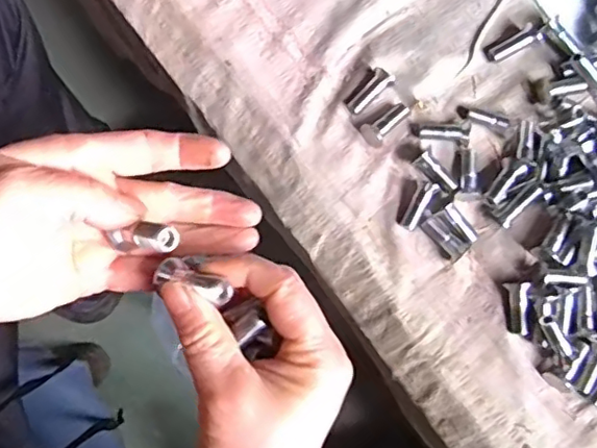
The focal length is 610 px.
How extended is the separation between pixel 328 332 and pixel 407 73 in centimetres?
24.2

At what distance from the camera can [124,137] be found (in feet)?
0.927

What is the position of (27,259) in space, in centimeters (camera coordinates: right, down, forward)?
(-11.5, 1.5, 26.1)

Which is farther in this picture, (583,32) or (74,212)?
(583,32)

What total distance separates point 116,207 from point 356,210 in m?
0.195

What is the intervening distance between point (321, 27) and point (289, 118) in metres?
0.075

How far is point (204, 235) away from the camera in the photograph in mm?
298

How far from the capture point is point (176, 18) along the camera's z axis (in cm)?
43.2

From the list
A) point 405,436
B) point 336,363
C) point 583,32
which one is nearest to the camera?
point 336,363

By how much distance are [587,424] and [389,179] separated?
21.4 cm

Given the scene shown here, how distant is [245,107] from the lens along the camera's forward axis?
0.431m

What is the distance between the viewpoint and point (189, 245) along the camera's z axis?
298 mm

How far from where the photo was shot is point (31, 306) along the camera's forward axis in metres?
0.275

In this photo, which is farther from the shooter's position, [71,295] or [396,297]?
[396,297]

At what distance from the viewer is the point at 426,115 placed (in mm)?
433

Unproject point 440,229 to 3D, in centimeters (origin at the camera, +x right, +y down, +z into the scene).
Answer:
(9.7, 0.4, 41.6)

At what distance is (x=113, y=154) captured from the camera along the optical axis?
0.916 ft

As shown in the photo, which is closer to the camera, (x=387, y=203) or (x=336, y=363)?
(x=336, y=363)

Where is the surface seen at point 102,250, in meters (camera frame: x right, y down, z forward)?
(-0.090, 0.012, 0.283)

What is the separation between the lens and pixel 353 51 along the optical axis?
17.45 inches

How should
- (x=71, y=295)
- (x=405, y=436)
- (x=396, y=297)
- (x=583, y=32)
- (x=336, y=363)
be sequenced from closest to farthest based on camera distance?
(x=336, y=363)
(x=71, y=295)
(x=396, y=297)
(x=583, y=32)
(x=405, y=436)

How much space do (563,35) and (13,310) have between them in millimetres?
402

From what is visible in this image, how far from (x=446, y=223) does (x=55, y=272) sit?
25.8 centimetres
